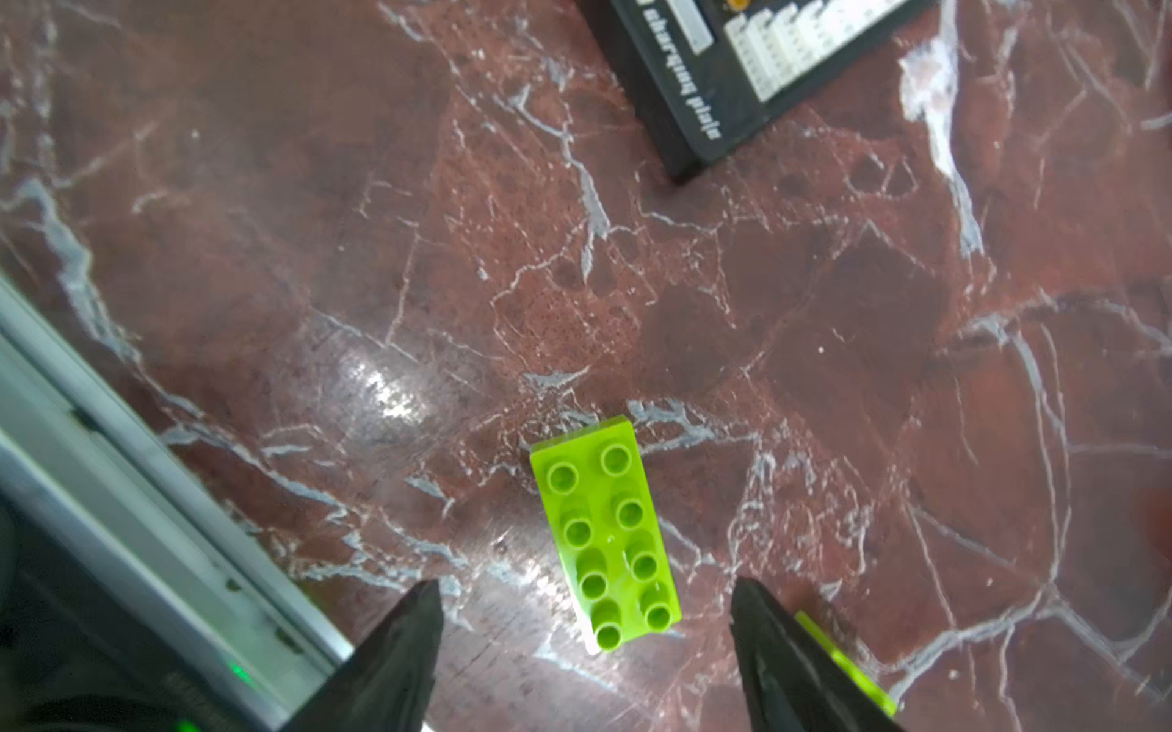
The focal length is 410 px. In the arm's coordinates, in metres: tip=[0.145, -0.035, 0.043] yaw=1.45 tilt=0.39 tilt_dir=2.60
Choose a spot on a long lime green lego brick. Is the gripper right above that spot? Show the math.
Long lime green lego brick: pixel (606, 532)
Spot straight below the gripper: (570, 539)
Gap right in the picture ~ 0.012 m
Gap up in the picture ~ 0.000 m
Picture right, in the arm's axes = (cos(yaw), sin(yaw)) = (cos(1.45), sin(1.45)) = (0.121, 0.993)
Picture up, in the arm's axes = (-sin(yaw), cos(yaw)) = (-0.993, 0.121)
Move = gap right * picture right + gap up * picture up = 0.012 * (0.121, 0.993) + 0.000 * (-0.993, 0.121) = (0.001, 0.012) m
Goal = tip + move = (0.145, -0.035) + (0.001, 0.012) = (0.146, -0.023) m
Length of the move = sqrt(0.001**2 + 0.012**2) = 0.012 m
Lined up (within 0.02 m)? 0.012 < 0.02, so yes
